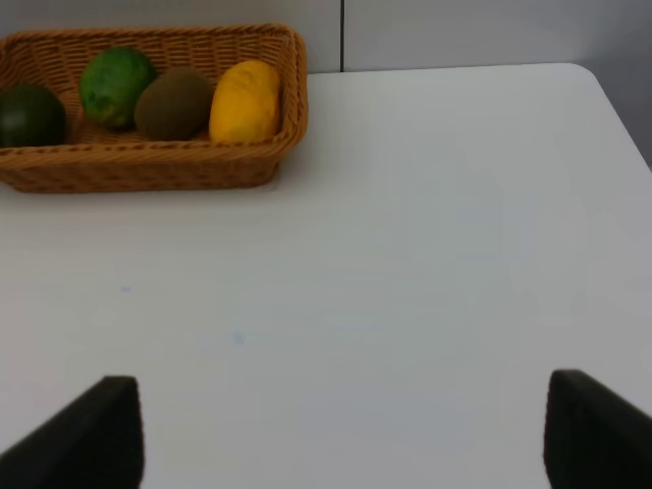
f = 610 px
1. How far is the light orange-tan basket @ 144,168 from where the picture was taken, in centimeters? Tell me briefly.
The light orange-tan basket @ 144,168 lies at roughly 49.8 cm from the camera.
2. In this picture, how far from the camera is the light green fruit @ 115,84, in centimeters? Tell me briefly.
The distance between the lens and the light green fruit @ 115,84 is 54.5 cm.
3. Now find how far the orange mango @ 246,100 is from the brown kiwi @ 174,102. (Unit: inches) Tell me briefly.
The estimated distance from the orange mango @ 246,100 to the brown kiwi @ 174,102 is 2.6 in.
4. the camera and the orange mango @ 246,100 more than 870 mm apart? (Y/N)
N
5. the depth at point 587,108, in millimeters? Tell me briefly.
Seen from the camera, point 587,108 lies at a depth of 606 mm.
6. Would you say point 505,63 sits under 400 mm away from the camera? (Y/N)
N
